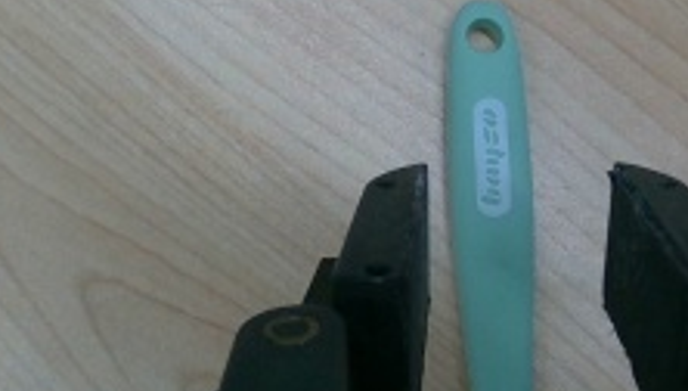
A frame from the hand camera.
I want to know how far the point at (187, 72) is from the camera.
(1) 0.252 m
(2) 0.151 m
(3) 0.419 m
Answer:
(2)
is the point at (342, 203) closer than 0.06 m to the camera
(1) No
(2) Yes
Answer:
(1)
How much distance lies between the point at (618, 128) and the point at (323, 60), point to point?
(1) 0.045 m
(2) 0.067 m
Answer:
(2)
